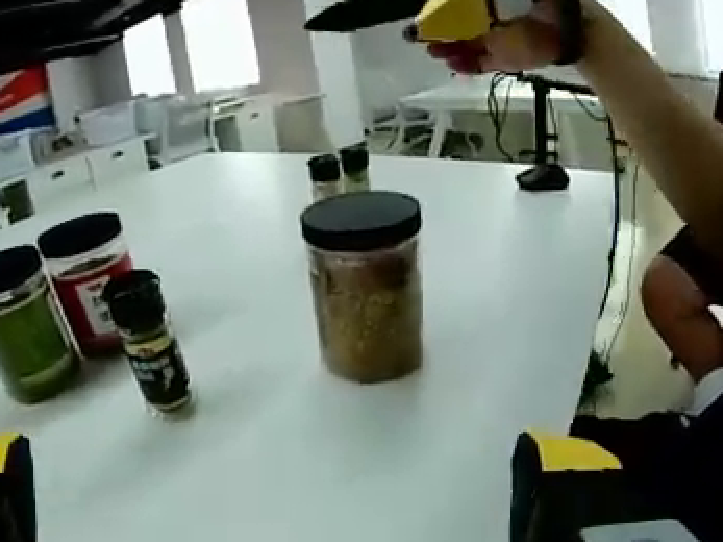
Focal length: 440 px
How far away does pixel (417,111) sit from the point where this was shot?
(a) 81 cm (b) 266 cm (c) 146 cm (d) 482 cm
(b) 266 cm

How far away does pixel (351,203) sit from the point where this was shot?
(a) 20 cm (b) 49 cm (c) 32 cm (d) 77 cm
(c) 32 cm

How far away does pixel (365,274) sit from the point where this was shot?
(a) 57 cm (b) 29 cm (c) 116 cm
(b) 29 cm

How far away does pixel (232,445) sit from the point where this was shot?
(a) 12 cm (b) 18 cm (c) 42 cm (d) 27 cm
(d) 27 cm

How far away does pixel (9,518) sit from the point where this was shot?
(a) 6 cm (b) 11 cm (c) 22 cm (d) 3 cm
(a) 6 cm

How far away does pixel (567,44) sit from the point where this was shot?
(a) 119 cm (b) 28 cm (c) 13 cm (d) 58 cm
(b) 28 cm

Pixel (419,407) is less than 60 cm from camera, true?
(a) No (b) Yes
(b) Yes

